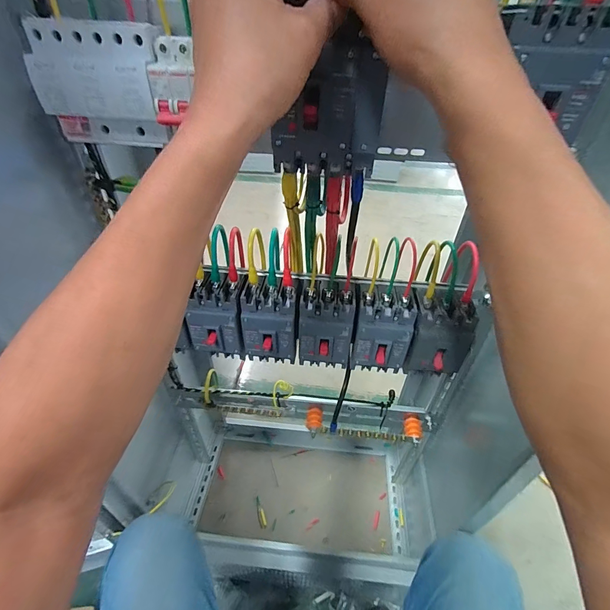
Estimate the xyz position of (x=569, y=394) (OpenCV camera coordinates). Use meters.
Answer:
(0.129, 0.044, 0.163)

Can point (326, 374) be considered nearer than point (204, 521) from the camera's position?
No

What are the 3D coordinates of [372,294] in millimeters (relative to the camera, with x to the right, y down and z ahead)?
(94, -14, 466)

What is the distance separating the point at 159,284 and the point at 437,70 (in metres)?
0.20

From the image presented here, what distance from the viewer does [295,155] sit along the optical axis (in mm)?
336

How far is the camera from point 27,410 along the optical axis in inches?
6.91

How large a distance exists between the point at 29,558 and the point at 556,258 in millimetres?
305

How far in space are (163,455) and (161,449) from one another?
1.8 centimetres

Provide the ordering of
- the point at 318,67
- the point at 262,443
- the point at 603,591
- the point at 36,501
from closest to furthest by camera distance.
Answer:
the point at 603,591, the point at 36,501, the point at 318,67, the point at 262,443

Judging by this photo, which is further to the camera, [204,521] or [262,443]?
[262,443]

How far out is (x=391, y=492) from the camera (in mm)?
975

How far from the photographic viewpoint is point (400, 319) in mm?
454

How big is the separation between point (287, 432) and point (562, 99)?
1055 millimetres

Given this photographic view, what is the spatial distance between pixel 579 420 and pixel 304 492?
94.9cm

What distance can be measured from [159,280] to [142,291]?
1.1cm

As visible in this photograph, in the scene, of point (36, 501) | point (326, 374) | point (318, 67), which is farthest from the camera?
point (326, 374)

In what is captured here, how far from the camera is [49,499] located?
7.52 inches

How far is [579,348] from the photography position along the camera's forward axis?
0.16 metres

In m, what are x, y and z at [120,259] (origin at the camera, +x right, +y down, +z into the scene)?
(-0.106, -0.026, 0.193)

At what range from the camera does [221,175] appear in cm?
20.4

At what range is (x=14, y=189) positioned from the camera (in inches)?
14.25

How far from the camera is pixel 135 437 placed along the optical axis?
2.123 ft

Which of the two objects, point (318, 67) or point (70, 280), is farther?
point (318, 67)
